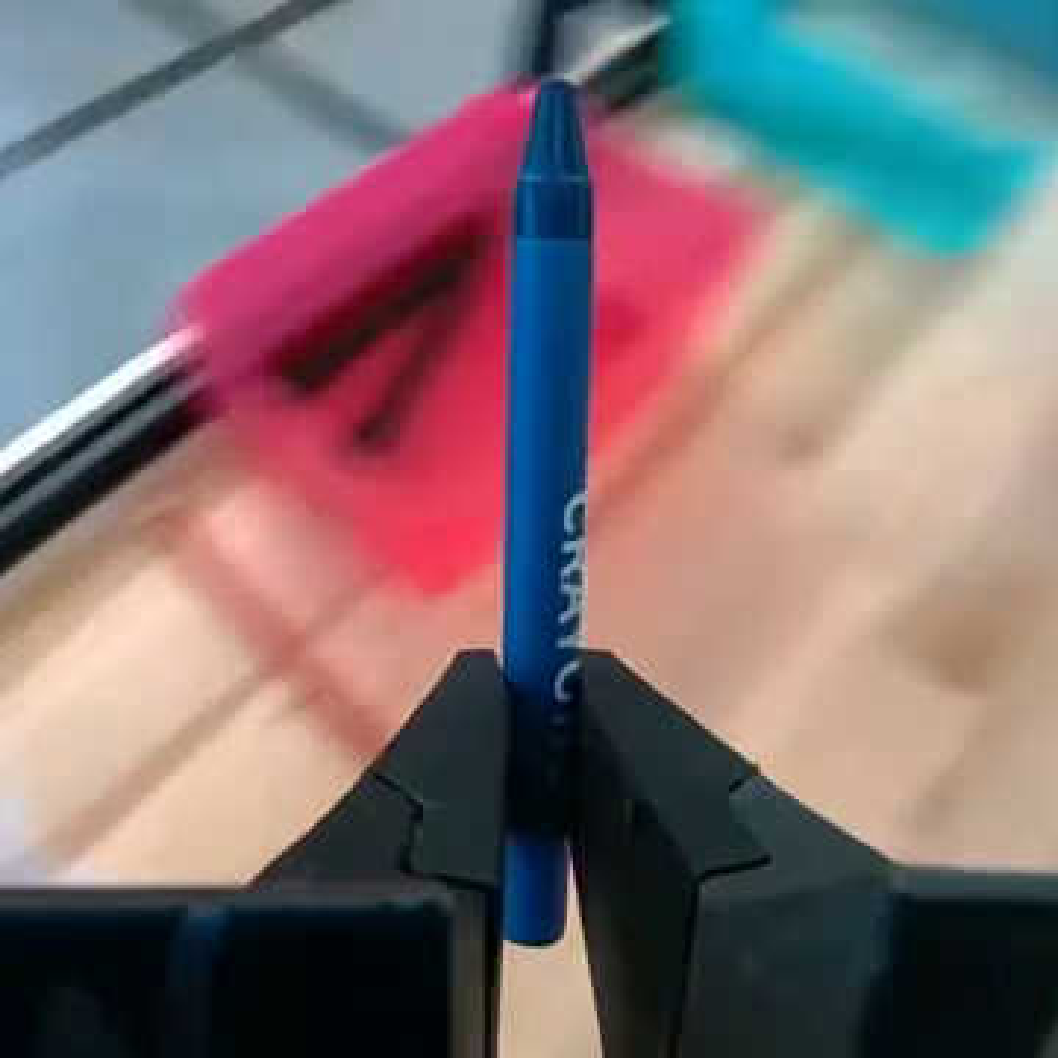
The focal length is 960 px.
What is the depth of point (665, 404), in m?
0.38
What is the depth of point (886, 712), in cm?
31.6
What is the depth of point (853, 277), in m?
0.43
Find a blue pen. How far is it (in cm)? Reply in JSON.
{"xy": [548, 415], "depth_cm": 8.8}
